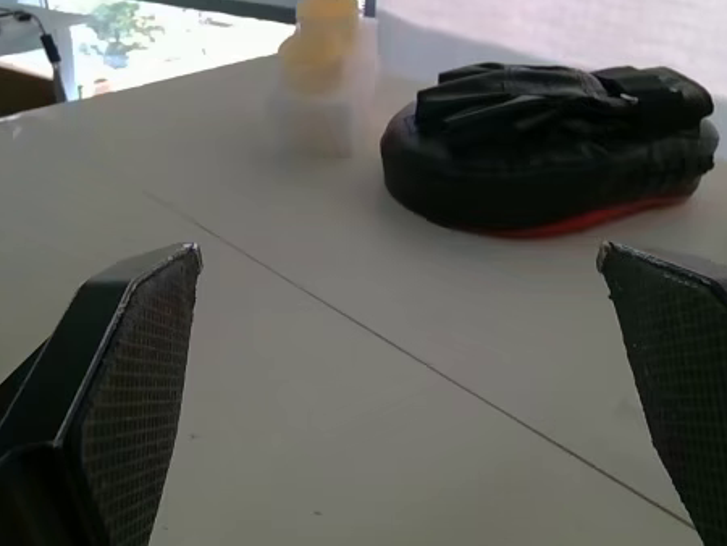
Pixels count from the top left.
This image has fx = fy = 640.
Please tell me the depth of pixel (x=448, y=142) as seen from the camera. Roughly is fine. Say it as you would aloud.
forty-three centimetres
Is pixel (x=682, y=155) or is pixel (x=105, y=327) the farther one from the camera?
pixel (x=682, y=155)
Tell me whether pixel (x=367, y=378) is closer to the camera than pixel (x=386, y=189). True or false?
true
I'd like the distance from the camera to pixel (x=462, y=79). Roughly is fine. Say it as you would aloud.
forty-six centimetres
